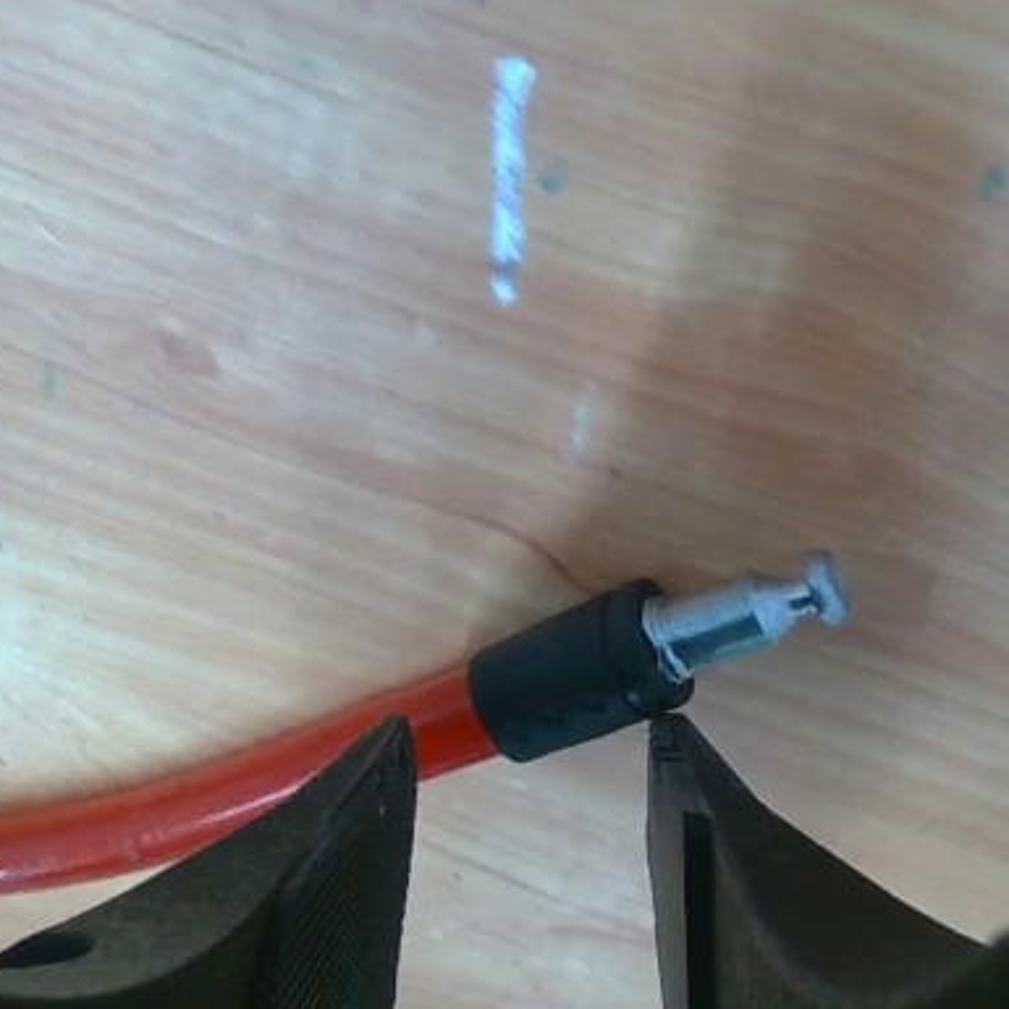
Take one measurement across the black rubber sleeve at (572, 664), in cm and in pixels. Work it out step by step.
Actual size ≈ 1.6 cm
Edge pixels: (555, 616), (599, 734)
Size in pixels = √((599 - 555)² + (734 - 616)²) = 126 px
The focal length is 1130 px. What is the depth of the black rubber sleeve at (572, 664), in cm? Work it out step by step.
Distance = focal length · actual size / size in pixels = 1130 · 1.6 / 126 = 14.3 cm
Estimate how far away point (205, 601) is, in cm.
16.2
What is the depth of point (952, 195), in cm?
11.7
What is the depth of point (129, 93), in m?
0.125
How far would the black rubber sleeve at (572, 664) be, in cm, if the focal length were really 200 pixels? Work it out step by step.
Distance = focal length · actual size / size in pixels = 200 · 1.6 / 126 = 2.5 cm
